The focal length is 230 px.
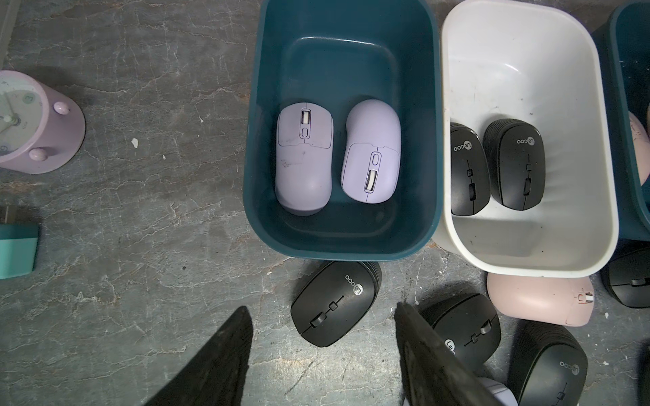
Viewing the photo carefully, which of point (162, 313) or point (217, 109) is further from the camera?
point (217, 109)

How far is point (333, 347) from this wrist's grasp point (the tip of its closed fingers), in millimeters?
165

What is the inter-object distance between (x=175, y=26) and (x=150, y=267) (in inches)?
10.03

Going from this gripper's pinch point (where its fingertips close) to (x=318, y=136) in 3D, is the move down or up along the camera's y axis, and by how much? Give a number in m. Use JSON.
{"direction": "up", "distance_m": 0.103}

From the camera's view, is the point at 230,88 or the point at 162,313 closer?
the point at 162,313

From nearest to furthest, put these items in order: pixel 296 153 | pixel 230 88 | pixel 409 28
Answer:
pixel 296 153 < pixel 409 28 < pixel 230 88

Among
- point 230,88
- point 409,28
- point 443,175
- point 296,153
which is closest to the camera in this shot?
point 443,175

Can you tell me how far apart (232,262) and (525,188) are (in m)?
0.317

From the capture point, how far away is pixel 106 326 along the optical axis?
217 mm

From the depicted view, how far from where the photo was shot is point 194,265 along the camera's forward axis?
0.231 m

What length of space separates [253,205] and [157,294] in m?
0.144

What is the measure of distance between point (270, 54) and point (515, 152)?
269 millimetres

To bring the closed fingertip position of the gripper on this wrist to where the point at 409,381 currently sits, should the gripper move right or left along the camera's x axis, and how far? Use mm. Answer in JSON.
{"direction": "right", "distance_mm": 30}

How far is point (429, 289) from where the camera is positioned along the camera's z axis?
0.806ft

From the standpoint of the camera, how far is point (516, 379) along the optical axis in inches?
9.13

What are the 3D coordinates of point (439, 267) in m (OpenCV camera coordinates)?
(0.127, 0.075, 0.250)

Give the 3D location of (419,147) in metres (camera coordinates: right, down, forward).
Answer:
(0.093, -0.043, 0.222)

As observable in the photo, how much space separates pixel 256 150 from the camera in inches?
7.56

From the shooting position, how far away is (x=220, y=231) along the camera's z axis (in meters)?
0.237

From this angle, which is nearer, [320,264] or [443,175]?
[443,175]

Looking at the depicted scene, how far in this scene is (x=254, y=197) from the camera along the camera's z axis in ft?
0.609

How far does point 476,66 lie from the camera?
0.281m

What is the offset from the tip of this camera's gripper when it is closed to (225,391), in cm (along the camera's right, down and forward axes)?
(-3.0, 0.5, -2.7)

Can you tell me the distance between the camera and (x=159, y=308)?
0.732 feet

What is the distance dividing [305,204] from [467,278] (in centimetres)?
19.4

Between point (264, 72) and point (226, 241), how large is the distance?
0.522 ft

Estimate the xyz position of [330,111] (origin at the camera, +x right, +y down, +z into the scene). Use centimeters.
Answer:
(0.7, -8.9, 26.1)
